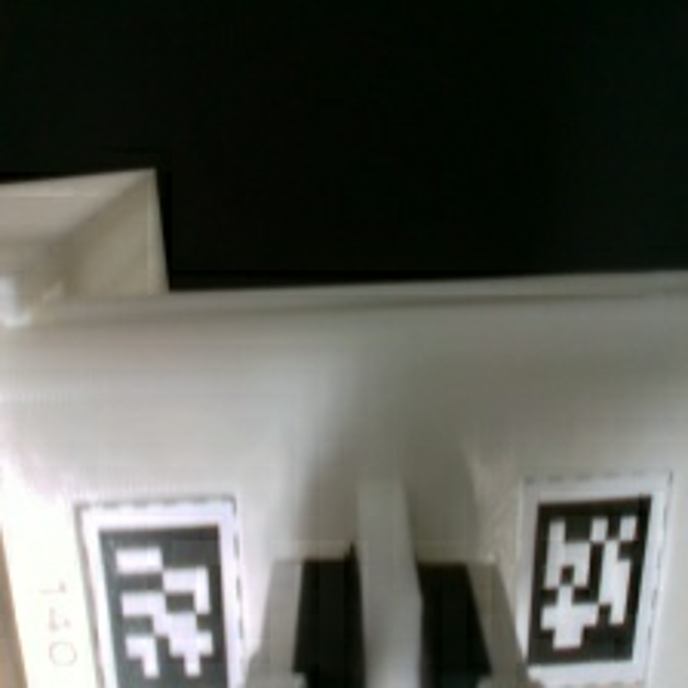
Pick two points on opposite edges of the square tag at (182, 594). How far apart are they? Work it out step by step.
Real size: about 2.5 cm
Edges: (93, 598), (237, 592)
Size in pixels = sqrt((237 - 93)^2 + (598 - 592)^2) = 144 px
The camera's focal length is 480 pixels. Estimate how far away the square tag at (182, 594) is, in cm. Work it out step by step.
Distance from the camera = focal length * real size / size in pixels = 480 * 2.5 / 144 = 8.3 cm
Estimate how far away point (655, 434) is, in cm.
8.1
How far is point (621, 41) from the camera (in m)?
0.12
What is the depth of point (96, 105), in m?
0.13
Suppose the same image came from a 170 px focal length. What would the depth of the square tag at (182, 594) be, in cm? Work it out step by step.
Distance from the camera = focal length * real size / size in pixels = 170 * 2.5 / 144 = 3.0 cm
